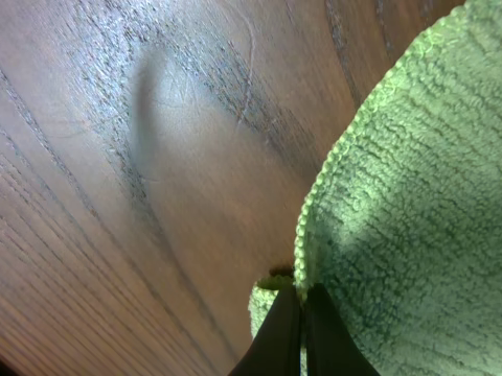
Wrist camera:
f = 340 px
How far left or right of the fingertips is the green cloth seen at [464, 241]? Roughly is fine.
right: 2 in
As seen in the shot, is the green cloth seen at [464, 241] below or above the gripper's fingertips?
above
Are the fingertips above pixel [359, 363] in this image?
yes
